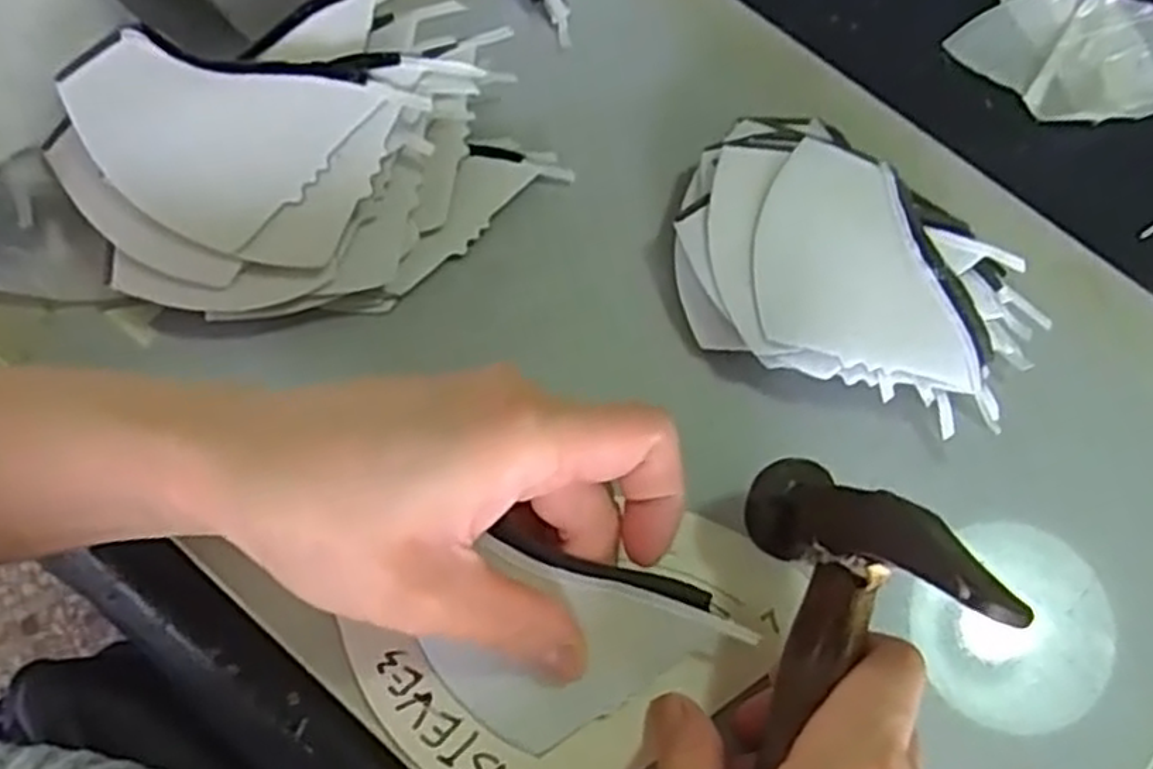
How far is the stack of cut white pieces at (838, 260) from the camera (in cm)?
30.7
